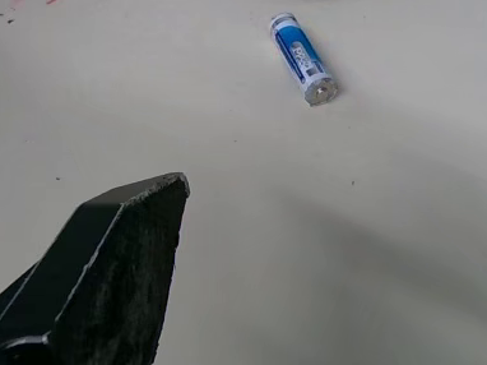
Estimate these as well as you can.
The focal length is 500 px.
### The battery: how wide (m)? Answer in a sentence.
Side to side, the width of the battery is about 0.014 meters.

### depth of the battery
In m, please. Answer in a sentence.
The battery lies at roughly 0.206 meters from the camera.

